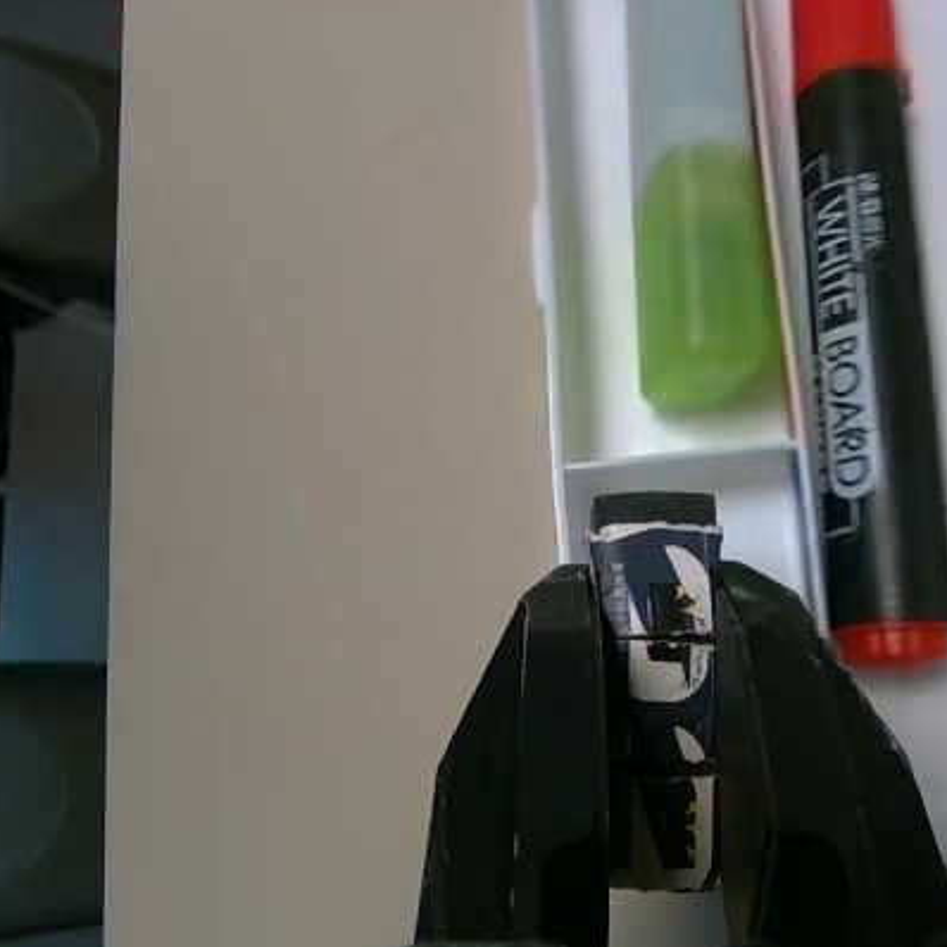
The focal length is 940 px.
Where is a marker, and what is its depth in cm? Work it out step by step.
Location: (888, 579)
Endpoints: (813, 324), (925, 315)
Span in the image = sqrt((925 - 813)^2 + (324 - 315)^2) = 112 px
True span: about 1.6 cm
Depth = focal length * true span / span in the image = 940 * 1.6 / 112 = 13.4 cm
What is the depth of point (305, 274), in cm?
16.9
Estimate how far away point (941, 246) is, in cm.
15.0
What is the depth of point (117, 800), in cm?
15.7
